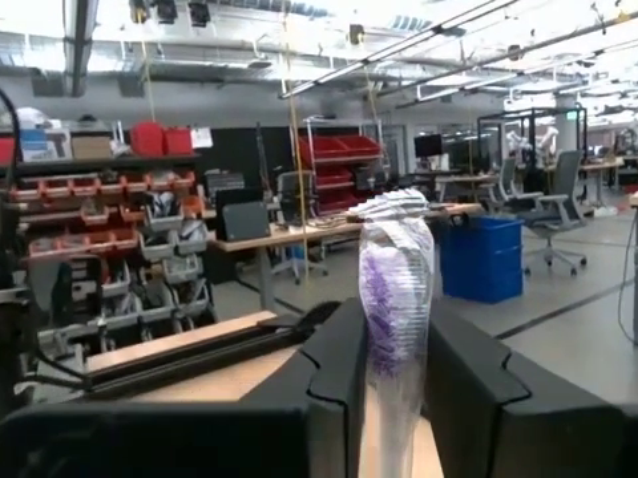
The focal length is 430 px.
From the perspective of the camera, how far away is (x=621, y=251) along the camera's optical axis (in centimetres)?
407.2

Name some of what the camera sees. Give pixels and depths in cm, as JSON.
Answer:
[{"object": "wrapped toothbrush", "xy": [395, 286], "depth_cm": 8.6}]

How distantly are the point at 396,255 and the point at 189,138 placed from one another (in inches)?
84.77

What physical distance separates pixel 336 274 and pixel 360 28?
8.744 ft

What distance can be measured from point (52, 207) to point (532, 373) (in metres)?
2.160

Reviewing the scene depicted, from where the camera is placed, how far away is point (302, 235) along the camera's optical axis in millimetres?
2255

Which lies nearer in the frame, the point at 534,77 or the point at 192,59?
the point at 192,59

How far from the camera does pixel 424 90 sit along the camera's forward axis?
5.324 m

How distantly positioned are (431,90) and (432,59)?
38.5cm

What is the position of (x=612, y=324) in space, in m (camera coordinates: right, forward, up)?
(1.791, 2.475, -0.524)

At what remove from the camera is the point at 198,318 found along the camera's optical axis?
216.5 centimetres

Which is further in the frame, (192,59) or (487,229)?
(192,59)

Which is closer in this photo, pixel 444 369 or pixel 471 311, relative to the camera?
pixel 444 369

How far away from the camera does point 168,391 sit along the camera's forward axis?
53.3 cm

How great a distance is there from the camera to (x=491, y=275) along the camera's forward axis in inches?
116.98

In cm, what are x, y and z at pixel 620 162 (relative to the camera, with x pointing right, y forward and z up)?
(366.3, 492.5, 93.1)

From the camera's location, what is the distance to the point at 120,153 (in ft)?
6.465

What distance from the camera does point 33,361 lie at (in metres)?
0.511
